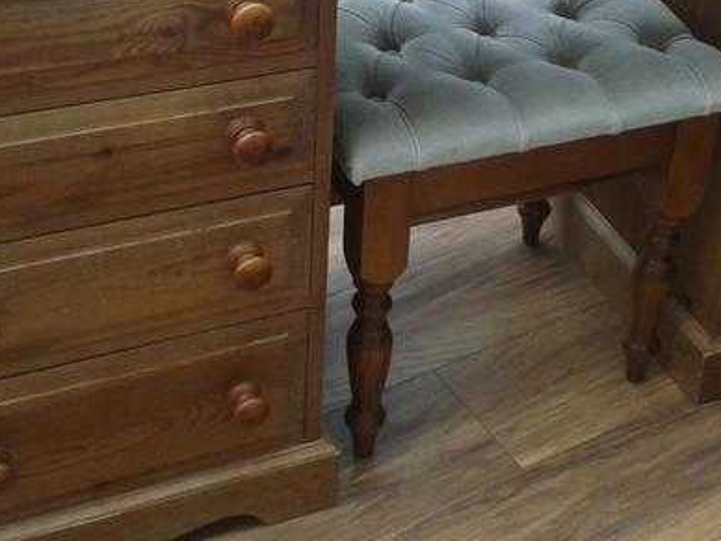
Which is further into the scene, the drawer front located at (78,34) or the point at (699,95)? the point at (699,95)
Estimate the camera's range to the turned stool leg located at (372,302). 2.42 meters
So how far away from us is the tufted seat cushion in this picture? 2.44 meters
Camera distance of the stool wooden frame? 2.43 meters
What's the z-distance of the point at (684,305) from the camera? 2.69 meters
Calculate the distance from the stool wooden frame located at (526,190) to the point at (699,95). 0.21 meters
